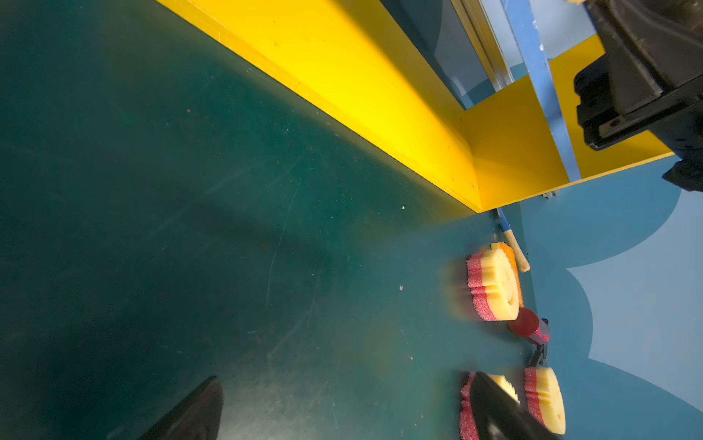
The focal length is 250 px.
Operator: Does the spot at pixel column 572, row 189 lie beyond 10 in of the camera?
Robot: yes
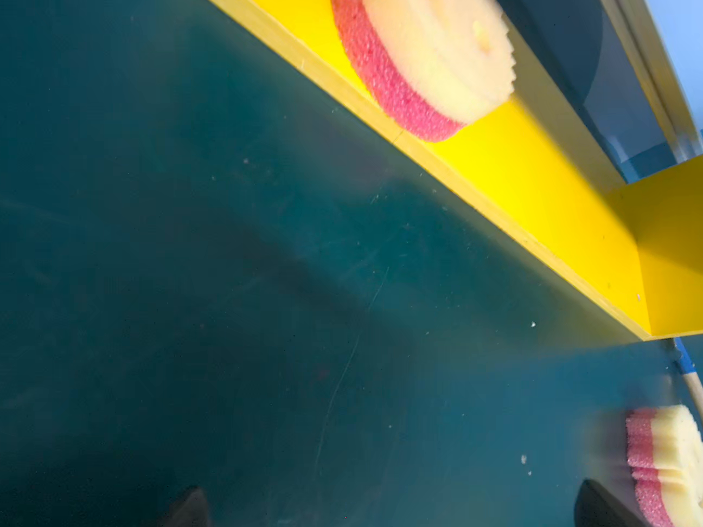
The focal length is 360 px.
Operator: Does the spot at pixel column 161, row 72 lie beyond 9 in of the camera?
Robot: no
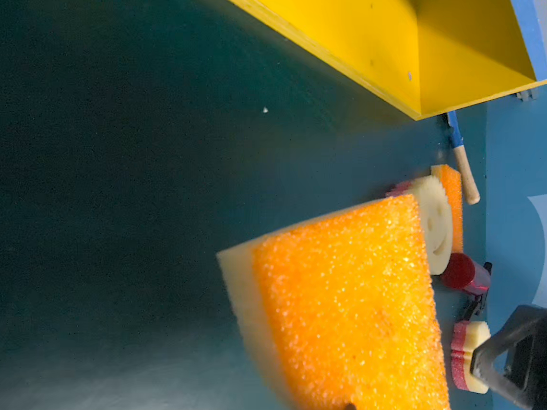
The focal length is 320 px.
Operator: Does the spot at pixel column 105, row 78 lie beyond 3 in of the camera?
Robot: yes
